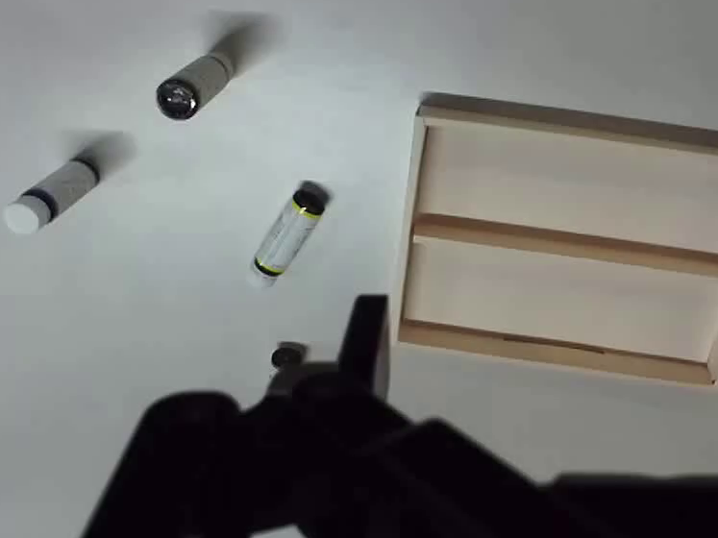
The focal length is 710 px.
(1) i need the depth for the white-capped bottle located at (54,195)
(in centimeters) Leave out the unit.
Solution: 47.9
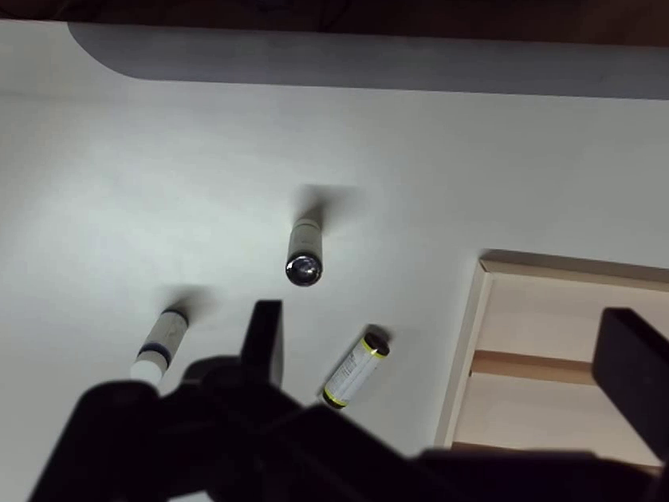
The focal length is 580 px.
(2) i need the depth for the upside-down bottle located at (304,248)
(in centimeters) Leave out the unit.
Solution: 37.6
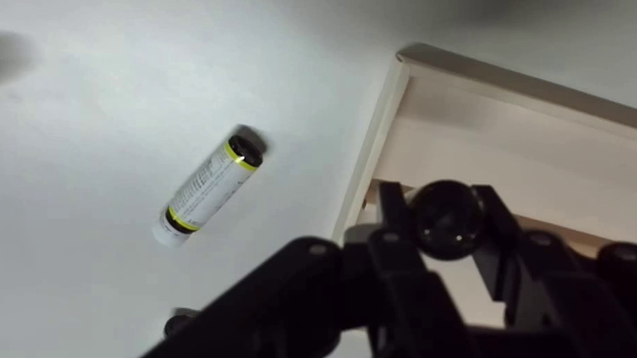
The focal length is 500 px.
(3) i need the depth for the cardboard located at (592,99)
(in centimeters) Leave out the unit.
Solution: 30.1
